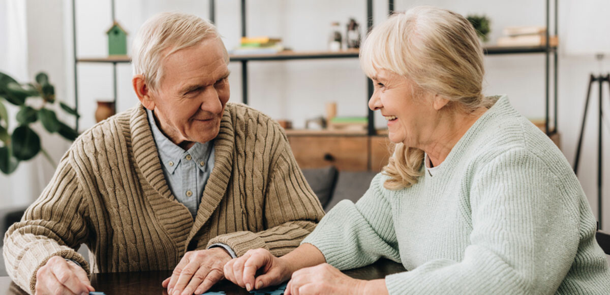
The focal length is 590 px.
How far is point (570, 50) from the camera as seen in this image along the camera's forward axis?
3.18m

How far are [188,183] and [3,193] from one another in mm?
2942

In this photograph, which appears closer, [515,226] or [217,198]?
[515,226]

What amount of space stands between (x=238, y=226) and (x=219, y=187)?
0.12 meters

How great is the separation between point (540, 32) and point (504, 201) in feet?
8.53

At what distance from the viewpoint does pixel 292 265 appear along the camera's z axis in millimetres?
1288

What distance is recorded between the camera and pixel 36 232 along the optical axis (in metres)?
1.34

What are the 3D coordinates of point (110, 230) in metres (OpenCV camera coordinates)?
(-0.50, 0.21, 1.52)

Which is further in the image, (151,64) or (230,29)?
(230,29)

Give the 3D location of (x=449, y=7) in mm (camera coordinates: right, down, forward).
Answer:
(913, -886, 3738)

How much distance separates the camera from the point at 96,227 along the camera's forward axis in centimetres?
150

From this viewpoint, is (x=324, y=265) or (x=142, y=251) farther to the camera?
(x=142, y=251)

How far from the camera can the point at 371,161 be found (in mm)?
3561

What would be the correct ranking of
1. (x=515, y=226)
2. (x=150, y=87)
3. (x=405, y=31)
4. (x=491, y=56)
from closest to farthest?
1. (x=515, y=226)
2. (x=405, y=31)
3. (x=150, y=87)
4. (x=491, y=56)

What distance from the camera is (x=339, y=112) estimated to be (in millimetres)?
4051

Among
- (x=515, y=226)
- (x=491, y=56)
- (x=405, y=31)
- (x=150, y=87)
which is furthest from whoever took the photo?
(x=491, y=56)

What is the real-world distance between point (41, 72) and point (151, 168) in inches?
109

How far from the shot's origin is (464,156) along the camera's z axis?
122 centimetres

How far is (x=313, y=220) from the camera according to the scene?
157 cm

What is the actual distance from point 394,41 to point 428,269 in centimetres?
47

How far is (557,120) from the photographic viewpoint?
12.1 ft

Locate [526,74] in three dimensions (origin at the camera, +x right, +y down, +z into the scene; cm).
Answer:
(138, -45, 368)

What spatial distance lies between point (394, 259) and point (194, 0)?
3.34 meters
